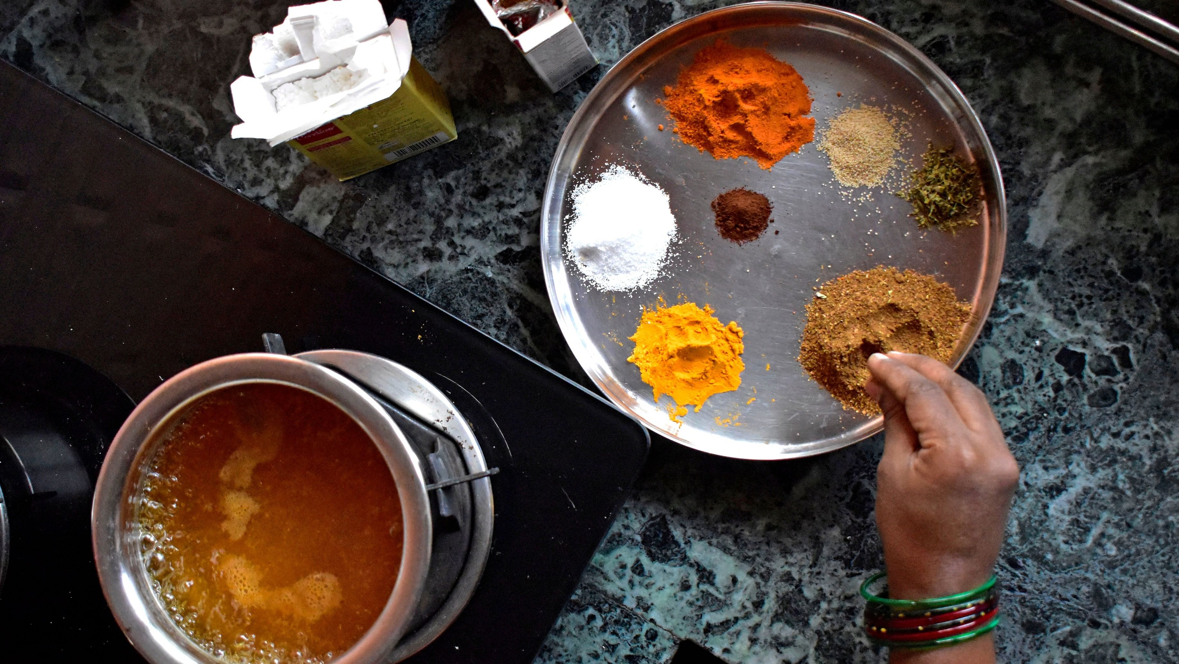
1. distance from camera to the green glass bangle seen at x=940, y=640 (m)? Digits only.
0.393
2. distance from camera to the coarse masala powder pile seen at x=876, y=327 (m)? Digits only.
0.450
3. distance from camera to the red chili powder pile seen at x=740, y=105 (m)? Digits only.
0.464
